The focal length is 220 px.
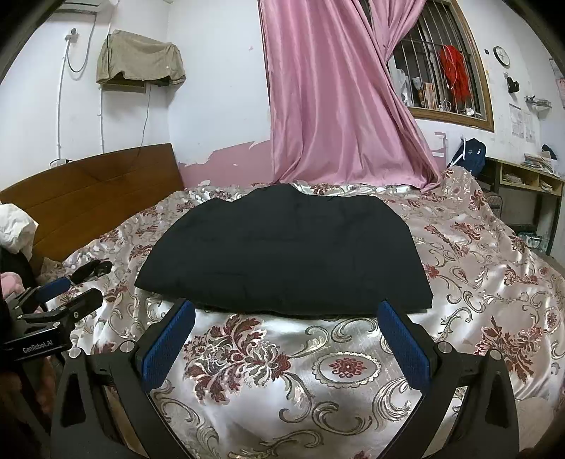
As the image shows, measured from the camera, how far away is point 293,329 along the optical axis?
0.274 m

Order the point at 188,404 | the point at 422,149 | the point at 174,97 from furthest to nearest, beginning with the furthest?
the point at 174,97 > the point at 422,149 > the point at 188,404

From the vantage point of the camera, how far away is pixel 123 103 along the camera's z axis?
921mm

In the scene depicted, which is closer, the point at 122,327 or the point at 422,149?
the point at 122,327

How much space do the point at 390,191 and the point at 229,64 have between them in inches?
50.70

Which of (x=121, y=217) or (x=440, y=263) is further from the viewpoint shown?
(x=121, y=217)

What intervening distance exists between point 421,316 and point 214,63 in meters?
1.692

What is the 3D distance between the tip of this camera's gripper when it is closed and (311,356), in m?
0.146

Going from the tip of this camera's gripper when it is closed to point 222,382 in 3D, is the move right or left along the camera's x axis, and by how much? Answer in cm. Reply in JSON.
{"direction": "left", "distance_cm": 7.3}

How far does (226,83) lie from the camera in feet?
3.744

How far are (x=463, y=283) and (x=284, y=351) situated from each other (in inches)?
11.89

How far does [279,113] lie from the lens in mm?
1087

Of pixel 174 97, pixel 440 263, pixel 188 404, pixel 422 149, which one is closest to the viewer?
pixel 188 404

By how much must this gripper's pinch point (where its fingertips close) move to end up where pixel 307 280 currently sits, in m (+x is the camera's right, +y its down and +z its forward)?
(0.029, 0.018, 0.139)

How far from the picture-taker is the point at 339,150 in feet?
3.606

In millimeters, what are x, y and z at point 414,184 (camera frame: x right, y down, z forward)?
(683, -273, 963)

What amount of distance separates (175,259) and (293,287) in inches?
6.67

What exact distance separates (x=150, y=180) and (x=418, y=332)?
1.561 metres

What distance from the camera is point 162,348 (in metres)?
0.068

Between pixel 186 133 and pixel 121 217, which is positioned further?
pixel 186 133

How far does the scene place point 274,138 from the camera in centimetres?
113.7

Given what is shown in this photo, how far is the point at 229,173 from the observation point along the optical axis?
1359 mm

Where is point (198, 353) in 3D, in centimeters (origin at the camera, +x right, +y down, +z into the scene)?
(-11.6, 16.1, 25.2)

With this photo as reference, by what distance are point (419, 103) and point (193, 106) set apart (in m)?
1.516

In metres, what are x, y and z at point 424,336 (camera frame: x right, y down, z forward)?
(0.057, 0.040, 0.067)

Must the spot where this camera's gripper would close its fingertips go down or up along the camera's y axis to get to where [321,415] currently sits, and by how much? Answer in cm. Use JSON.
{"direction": "down", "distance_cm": 13.9}

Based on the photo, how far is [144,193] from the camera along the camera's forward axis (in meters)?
1.183
